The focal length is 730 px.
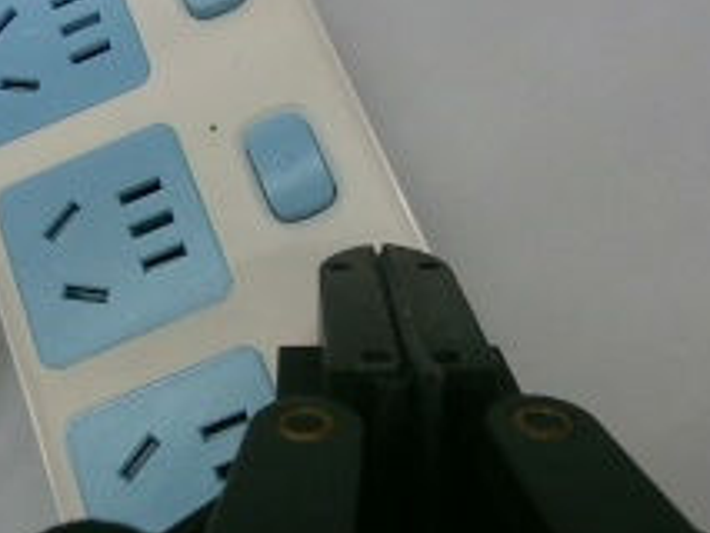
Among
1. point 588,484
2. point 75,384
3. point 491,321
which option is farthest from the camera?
point 491,321

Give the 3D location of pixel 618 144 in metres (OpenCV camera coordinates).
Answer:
(0.055, -0.025, 0.153)

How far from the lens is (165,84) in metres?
0.128

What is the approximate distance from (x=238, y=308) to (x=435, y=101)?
69mm

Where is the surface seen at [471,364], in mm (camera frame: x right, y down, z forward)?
(12, 10, 78)

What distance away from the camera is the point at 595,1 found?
162 millimetres

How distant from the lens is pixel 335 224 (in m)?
0.121

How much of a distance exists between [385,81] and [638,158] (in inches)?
2.19

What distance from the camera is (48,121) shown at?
0.417ft

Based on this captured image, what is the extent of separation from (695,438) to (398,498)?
0.273 feet

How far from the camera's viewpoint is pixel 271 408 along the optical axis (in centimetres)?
7.4

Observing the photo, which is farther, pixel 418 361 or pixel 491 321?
pixel 491 321

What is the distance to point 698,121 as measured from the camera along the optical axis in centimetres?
15.4

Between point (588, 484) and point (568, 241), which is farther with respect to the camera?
point (568, 241)

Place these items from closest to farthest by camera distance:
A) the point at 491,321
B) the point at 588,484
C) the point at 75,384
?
the point at 588,484
the point at 75,384
the point at 491,321

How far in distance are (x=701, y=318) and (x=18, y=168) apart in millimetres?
131

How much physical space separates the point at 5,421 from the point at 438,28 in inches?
4.93

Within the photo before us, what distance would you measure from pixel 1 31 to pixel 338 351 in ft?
0.327

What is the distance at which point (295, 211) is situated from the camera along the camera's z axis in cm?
12.0

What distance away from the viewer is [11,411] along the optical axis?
0.475 feet

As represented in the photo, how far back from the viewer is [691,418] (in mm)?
140

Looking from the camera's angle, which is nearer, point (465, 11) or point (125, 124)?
point (125, 124)

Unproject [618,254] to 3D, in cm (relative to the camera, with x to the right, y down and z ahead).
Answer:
(5.3, -0.2, 14.8)
